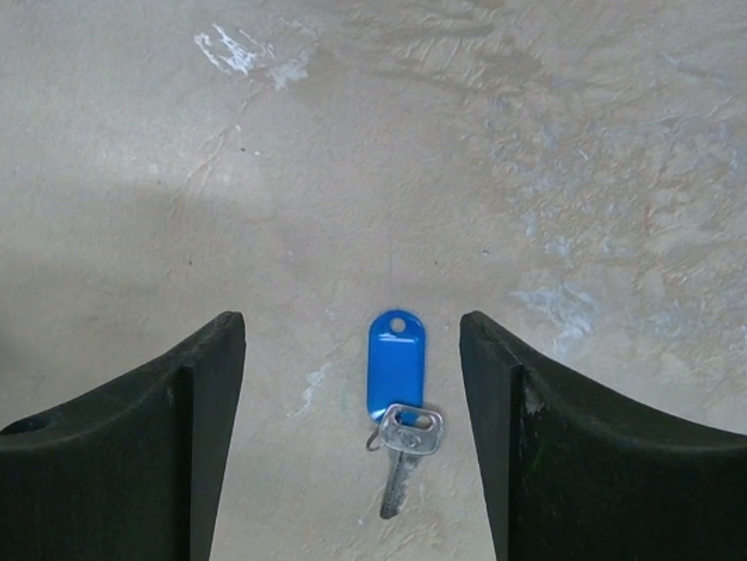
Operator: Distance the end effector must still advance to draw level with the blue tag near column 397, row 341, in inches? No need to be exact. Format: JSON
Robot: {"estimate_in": 1}
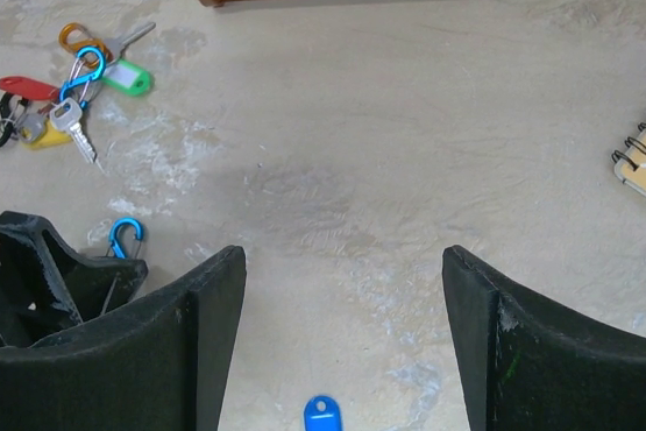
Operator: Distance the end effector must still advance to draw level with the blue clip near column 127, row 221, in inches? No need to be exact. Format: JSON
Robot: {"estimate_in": 4}
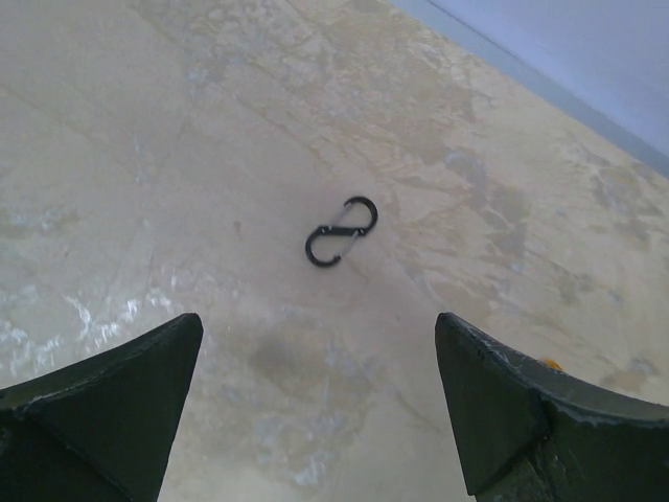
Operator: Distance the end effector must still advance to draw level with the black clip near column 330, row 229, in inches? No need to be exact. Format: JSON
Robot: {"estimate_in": 3}
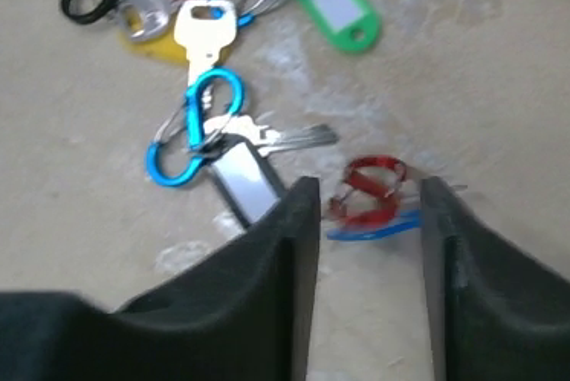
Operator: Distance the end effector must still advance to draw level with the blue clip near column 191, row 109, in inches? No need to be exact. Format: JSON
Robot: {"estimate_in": 3}
